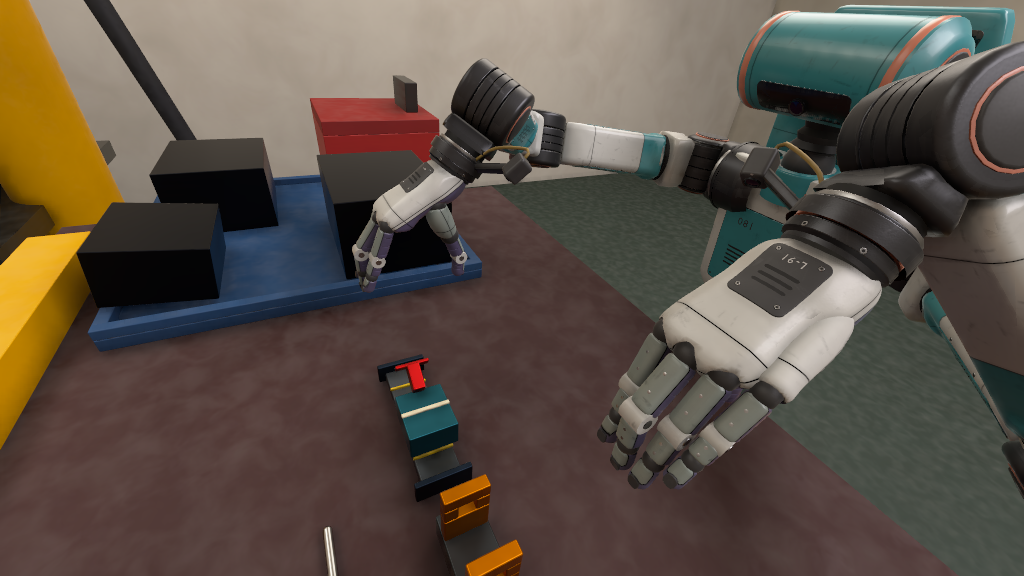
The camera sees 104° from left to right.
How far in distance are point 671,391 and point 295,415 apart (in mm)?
525

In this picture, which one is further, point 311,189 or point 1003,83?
point 311,189

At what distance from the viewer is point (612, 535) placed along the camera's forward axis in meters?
0.46

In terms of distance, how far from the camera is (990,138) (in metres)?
0.18

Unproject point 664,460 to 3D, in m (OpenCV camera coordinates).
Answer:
(0.087, 0.099, 0.232)

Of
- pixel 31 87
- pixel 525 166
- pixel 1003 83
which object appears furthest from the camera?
pixel 31 87

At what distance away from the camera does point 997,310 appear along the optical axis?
0.22m

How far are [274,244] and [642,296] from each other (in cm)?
202.8

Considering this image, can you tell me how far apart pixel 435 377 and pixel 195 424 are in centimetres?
31.7

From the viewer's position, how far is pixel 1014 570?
1.29m

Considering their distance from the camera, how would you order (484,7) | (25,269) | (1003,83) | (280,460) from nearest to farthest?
(1003,83) → (280,460) → (25,269) → (484,7)

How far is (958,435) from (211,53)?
14.204 feet

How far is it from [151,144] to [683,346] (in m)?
3.46

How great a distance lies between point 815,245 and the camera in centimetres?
22.2

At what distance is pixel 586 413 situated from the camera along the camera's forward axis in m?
0.60

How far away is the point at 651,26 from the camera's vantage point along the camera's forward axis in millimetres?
3699

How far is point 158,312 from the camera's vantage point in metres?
0.68

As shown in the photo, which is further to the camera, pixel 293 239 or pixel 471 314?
pixel 293 239

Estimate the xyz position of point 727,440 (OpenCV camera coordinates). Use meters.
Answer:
(0.112, 0.079, 0.210)

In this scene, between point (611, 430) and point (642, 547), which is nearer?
point (611, 430)

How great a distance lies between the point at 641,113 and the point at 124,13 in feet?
13.05

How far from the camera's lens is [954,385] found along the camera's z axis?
1994mm

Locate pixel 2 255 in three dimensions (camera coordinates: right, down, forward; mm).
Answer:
(-1343, -86, 1068)
